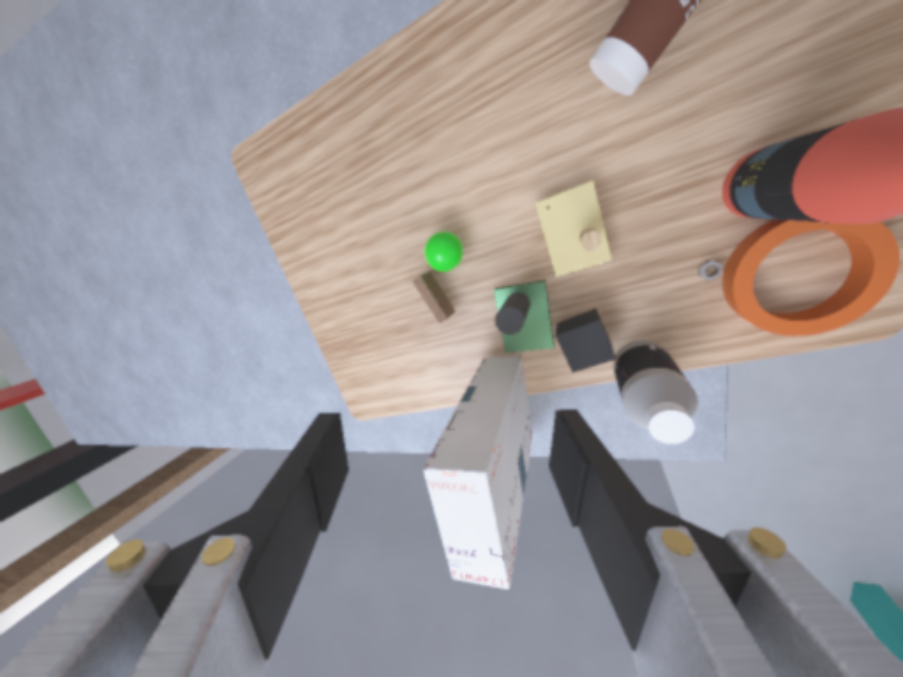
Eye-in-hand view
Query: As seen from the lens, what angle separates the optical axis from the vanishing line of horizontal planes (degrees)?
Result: 62
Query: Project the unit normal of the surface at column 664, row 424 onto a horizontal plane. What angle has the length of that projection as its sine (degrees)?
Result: 1
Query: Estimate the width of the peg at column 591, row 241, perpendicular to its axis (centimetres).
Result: 1.6
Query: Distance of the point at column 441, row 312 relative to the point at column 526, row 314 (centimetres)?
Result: 10.0
